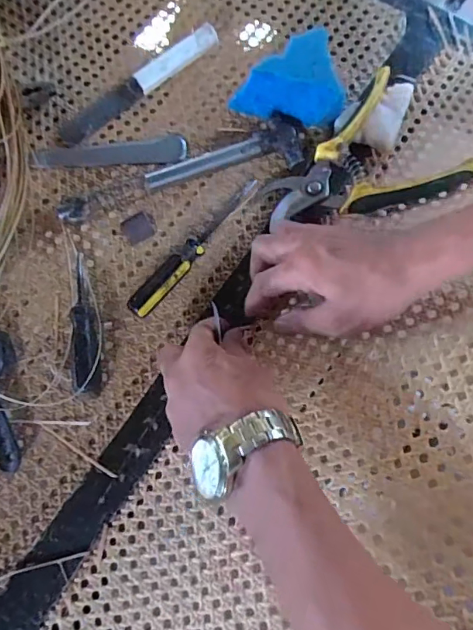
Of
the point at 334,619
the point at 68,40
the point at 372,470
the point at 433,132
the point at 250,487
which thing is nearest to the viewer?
the point at 334,619

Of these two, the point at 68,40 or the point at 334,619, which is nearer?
the point at 334,619

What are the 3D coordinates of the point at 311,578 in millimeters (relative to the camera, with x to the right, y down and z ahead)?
(38, 135, 239)

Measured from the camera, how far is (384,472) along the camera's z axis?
328mm

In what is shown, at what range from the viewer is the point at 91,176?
1.520ft

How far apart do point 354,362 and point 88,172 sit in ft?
1.030

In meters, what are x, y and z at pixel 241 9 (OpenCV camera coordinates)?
(0.005, -0.332, 0.506)

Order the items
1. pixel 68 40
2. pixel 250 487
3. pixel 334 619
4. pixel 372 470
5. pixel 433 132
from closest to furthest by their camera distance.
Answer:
pixel 334 619 < pixel 250 487 < pixel 372 470 < pixel 433 132 < pixel 68 40

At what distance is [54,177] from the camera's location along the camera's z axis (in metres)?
0.462

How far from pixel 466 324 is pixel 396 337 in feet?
0.168

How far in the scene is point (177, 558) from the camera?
0.362 metres

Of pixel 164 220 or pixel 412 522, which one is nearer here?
pixel 412 522

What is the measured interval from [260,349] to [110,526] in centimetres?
19.5

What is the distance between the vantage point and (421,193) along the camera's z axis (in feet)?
1.357

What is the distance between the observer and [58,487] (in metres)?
0.399

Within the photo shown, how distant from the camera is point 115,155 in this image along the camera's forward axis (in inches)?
18.41

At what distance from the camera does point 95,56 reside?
49.4cm

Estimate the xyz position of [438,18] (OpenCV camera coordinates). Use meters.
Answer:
(0.215, -0.315, 0.497)

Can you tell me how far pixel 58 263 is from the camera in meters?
0.444

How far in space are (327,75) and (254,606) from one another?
0.440 meters

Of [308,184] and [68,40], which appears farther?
[68,40]

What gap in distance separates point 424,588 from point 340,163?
34.7 cm

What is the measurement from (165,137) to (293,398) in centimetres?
28.9
